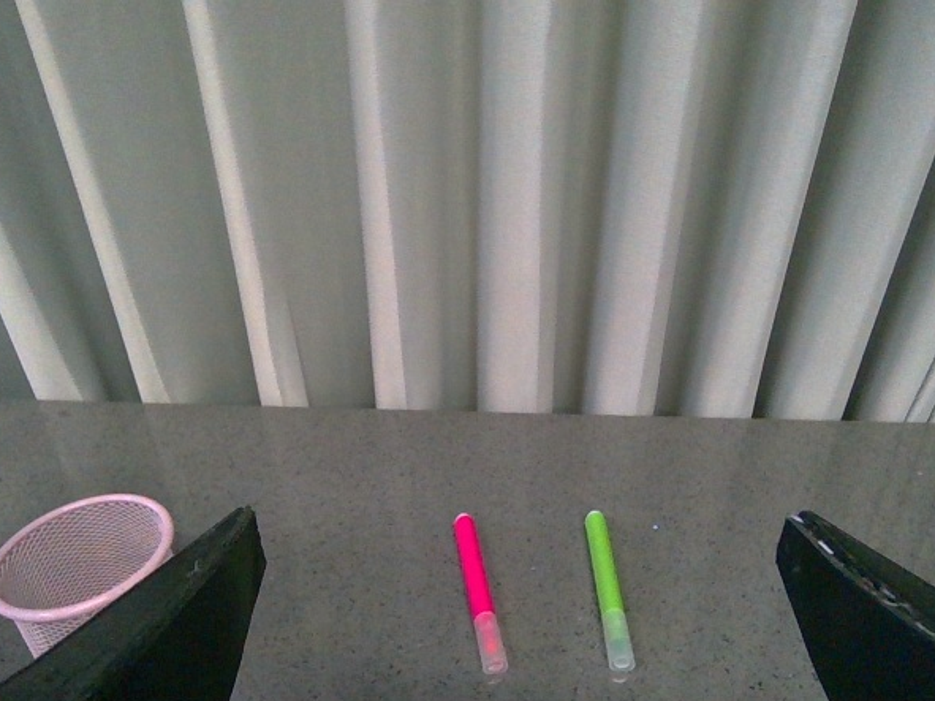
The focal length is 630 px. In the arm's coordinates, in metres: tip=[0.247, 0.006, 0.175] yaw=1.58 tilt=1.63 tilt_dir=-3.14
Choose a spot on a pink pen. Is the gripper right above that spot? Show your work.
Pink pen: at (476, 581)
Spot straight below the gripper: below the picture
Error right in the picture ~ -0.002 m
Error up in the picture ~ 0.247 m
Picture right, in the arm's axes = (cos(yaw), sin(yaw)) = (cos(1.58), sin(1.58)) = (-0.009, 1.000)
Picture up, in the arm's axes = (-sin(yaw), cos(yaw)) = (-1.000, -0.009)
Move = error right * picture right + error up * picture up = -0.002 * (-0.009, 1.000) + 0.247 * (-1.000, -0.009) = (-0.247, -0.004) m
Target = tip + move = (0.247, 0.006) + (-0.247, -0.004) = (0.000, 0.002) m
Length of the move = sqrt((-0.247)**2 + (-0.004)**2) = 0.247 m
Lined up (within 0.02 m)? 0.247 >= 0.02, so no
